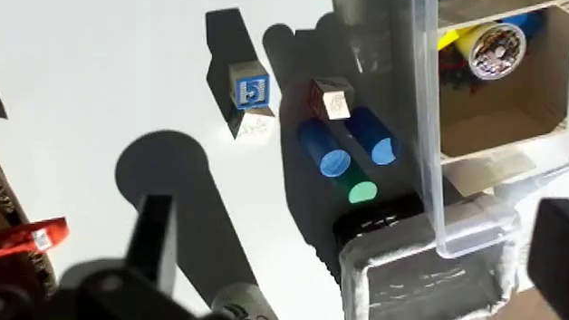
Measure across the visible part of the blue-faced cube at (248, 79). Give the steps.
True size ≈ 3.9 cm
Opposite edges: (246, 63), (254, 108)
Apparent size = √((254 − 246)² + (108 − 63)²) = 46 px
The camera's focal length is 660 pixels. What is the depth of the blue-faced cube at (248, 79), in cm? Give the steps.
Depth = focal length × true size / apparent size = 660 × 3.9 / 46 = 56.0 cm
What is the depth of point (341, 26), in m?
0.588
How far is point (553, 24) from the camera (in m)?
0.578
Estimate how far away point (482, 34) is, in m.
0.552
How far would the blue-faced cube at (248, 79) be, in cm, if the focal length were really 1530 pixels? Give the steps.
Depth = focal length × true size / apparent size = 1530 × 3.9 / 46 = 129.7 cm
